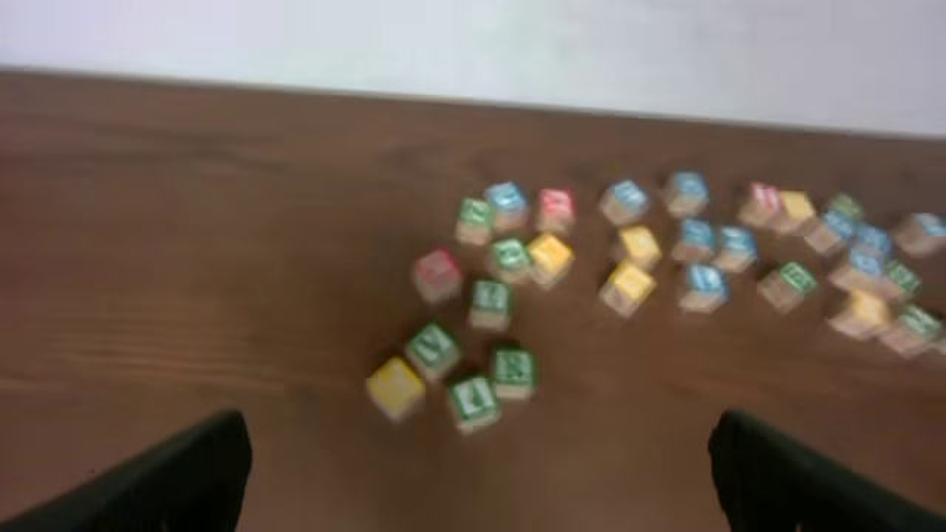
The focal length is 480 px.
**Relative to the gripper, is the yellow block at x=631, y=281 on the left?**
Nope.

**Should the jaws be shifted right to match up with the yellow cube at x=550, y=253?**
Yep.

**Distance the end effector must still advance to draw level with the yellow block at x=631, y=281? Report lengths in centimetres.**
Roughly 30.5 cm ahead of the tips.

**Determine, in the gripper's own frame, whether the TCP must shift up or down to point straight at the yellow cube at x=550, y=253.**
Go down.

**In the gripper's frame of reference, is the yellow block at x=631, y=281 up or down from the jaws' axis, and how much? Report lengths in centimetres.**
The gripper should go 12.7 cm down.

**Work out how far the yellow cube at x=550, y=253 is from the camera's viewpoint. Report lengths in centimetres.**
The depth is 43.1 cm.

